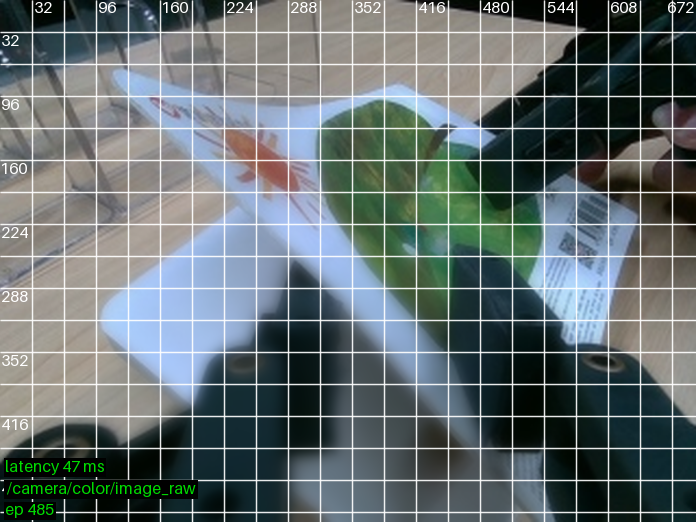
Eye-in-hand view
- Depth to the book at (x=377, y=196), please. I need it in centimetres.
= 15
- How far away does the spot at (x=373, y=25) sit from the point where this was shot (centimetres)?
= 49
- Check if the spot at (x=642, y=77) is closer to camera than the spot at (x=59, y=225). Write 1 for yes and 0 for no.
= 1
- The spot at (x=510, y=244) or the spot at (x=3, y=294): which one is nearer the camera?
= spot at (x=510, y=244)
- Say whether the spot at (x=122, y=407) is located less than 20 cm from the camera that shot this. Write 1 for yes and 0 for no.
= 1
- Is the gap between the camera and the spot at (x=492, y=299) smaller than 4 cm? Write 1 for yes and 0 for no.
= 0
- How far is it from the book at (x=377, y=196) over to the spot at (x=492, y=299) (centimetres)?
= 8
